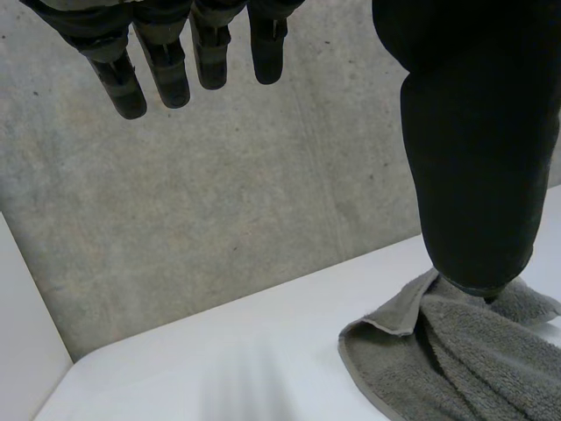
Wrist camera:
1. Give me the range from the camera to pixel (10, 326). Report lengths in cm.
Looks like 51.9 cm.
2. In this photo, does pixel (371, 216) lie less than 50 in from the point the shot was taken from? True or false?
True.
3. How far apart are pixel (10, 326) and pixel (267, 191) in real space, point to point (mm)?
I'd say 467 mm.
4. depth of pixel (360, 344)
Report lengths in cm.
I'd say 41.0 cm.
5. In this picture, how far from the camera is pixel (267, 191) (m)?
I'd say 0.673 m.
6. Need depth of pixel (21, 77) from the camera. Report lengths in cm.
Depth: 56.9 cm.
